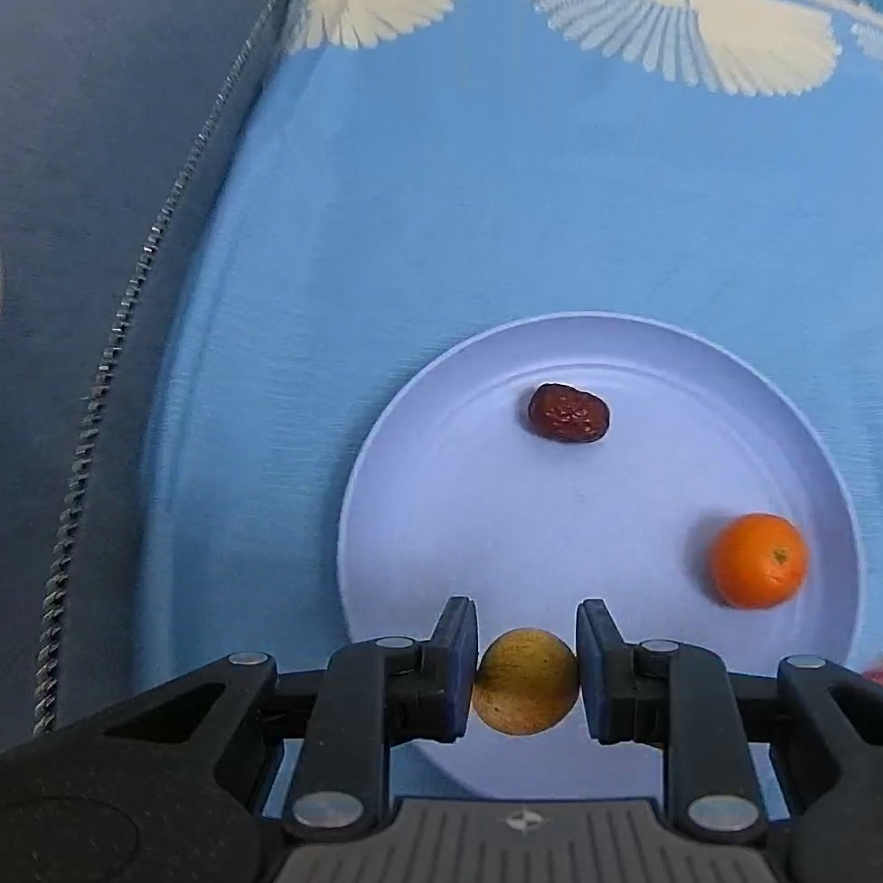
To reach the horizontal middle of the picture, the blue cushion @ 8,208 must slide right.
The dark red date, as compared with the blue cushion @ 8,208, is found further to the right in the image.
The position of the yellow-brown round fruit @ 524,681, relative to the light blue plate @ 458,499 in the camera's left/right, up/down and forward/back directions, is 26 mm right, 25 mm down and 130 mm back.
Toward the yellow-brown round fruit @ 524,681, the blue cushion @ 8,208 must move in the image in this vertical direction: down.
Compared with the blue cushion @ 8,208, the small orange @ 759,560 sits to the right in the photo.
